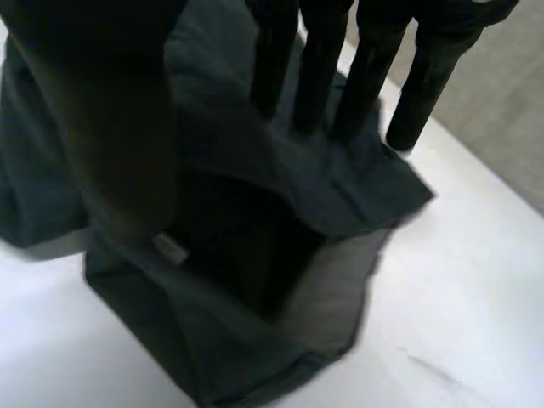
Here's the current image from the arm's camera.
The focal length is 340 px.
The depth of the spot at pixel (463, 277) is 31.0 centimetres.
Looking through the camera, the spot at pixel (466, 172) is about 53.1 centimetres away.
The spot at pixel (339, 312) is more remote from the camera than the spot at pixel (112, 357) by 4.6 centimetres.
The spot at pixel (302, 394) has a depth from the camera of 17.5 centimetres.
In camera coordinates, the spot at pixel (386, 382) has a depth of 19.7 centimetres.
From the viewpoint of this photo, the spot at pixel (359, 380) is 19.1 centimetres away.
